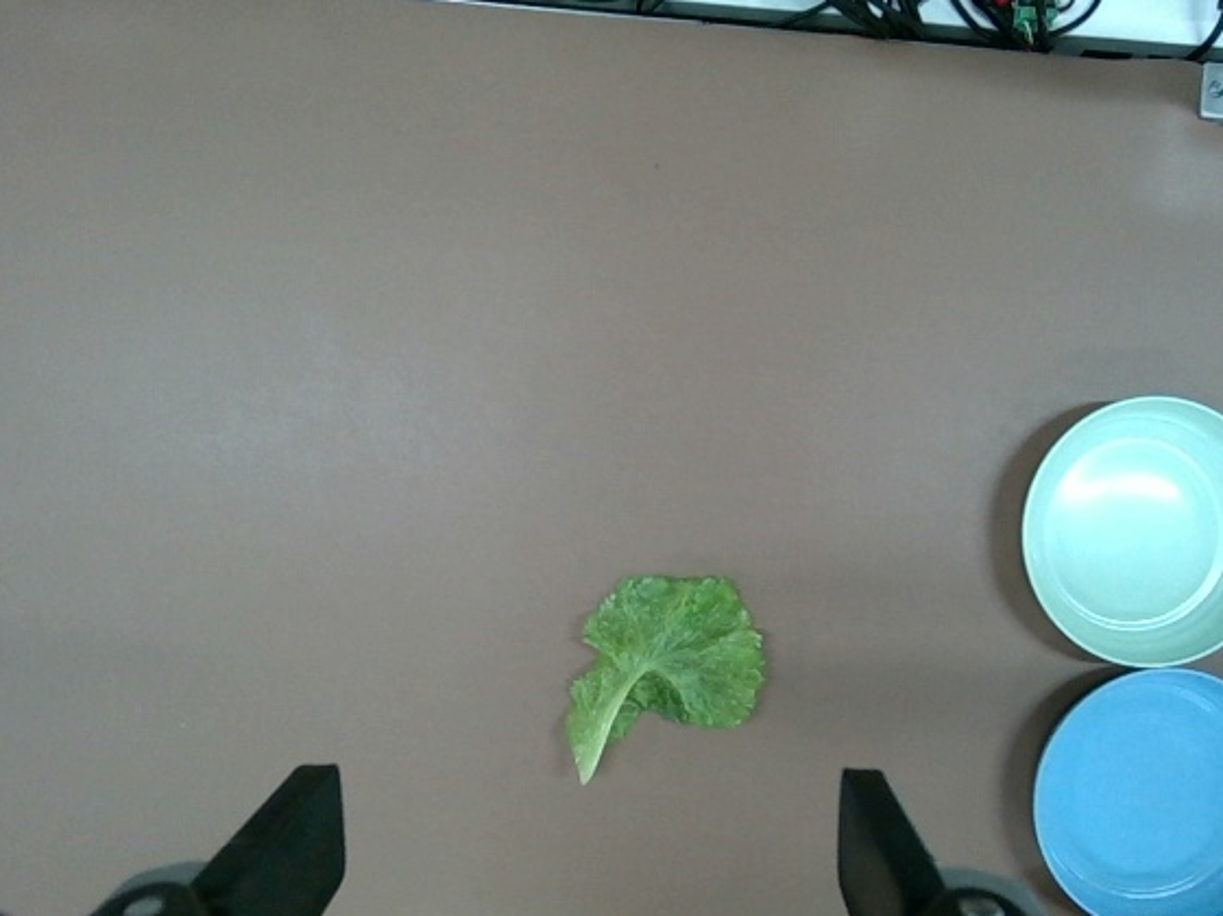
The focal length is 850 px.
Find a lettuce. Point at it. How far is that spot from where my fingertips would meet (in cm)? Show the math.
Where the fingertips would meet: at (590, 817), depth: about 16.4 cm
Lettuce: at (676, 646), depth: about 61.0 cm
Ahead = object depth - fingertip depth = 61.0 - 16.4 = 44.6 cm
Right of the fingertips: about 3.4 cm
Down from the fingertips: about 4.5 cm
Distance = sqrt(ahead^2 + right^2 + down^2) = sqrt(44.6^2 + 3.4^2 + 4.5^2) = 45.0 cm
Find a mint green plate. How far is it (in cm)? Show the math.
Position in the image: (1152, 509)
Edges: (1153, 398), (1153, 666)
Span in pixels = 666 - 398 = 268 px
Physical span: about 19.7 cm
Distance from the camera = focal length * physical span / span in pixels = 850 * 19.7 / 268 = 62.5 cm
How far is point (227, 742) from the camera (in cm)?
60.8
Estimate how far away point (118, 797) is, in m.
0.604
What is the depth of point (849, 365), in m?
0.628
